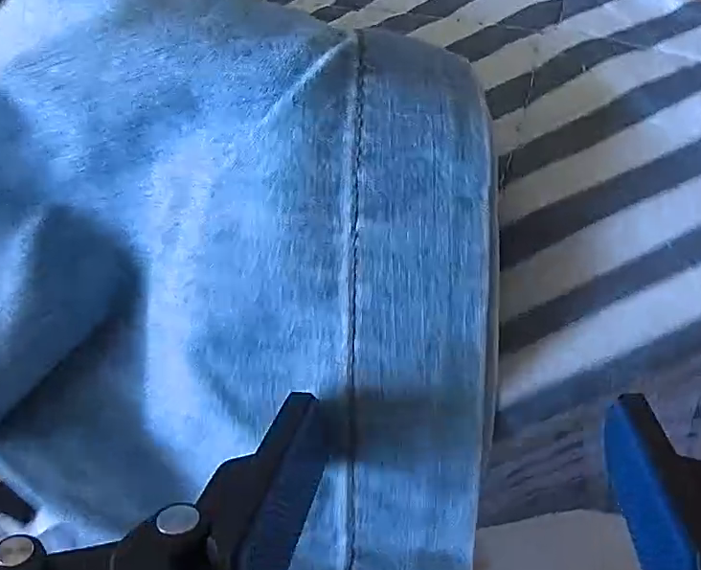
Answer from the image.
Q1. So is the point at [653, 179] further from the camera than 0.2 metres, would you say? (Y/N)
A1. N

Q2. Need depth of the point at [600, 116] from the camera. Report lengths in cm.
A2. approx. 15.5 centimetres

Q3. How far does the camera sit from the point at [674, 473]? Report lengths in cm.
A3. approx. 7.9 centimetres

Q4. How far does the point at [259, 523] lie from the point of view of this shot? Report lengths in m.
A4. approx. 0.080 metres

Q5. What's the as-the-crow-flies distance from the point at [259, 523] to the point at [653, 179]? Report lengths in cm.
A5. approx. 13.2 centimetres

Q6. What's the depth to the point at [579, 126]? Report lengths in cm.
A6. approx. 15.7 centimetres

